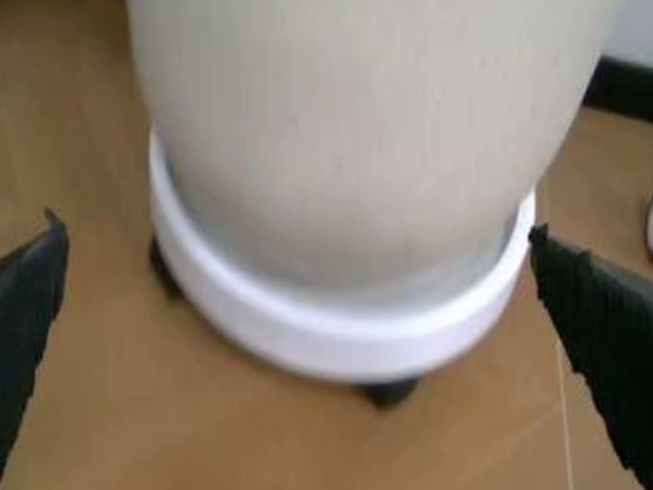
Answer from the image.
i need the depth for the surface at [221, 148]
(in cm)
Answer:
37.4 cm
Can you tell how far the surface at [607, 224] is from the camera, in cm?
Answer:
71.9 cm
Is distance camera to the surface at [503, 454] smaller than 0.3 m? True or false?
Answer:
False
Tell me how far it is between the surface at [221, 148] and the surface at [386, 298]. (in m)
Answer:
0.163 m
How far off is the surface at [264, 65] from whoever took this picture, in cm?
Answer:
32.3 cm
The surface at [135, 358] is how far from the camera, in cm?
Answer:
50.9 cm
